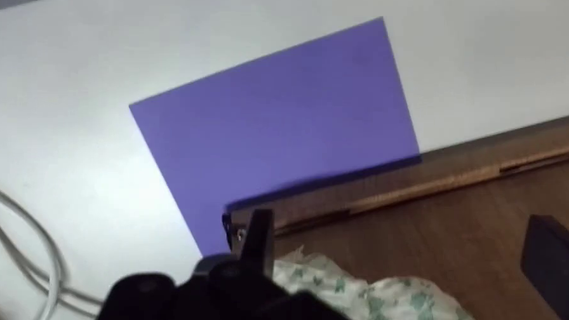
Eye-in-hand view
Query: Can you tell how far point (x=521, y=305) is from the camera?
Result: 35.5 centimeters.
Query: Does point (x=134, y=240) lie beyond 20 centimeters of the camera?
Result: Yes.
Query: Please verify whether the lens is less than 120 centimeters from point (x=7, y=303).
Result: Yes.
Query: How much distance separates the camera from point (x=155, y=288)?
Result: 10.7 centimeters.
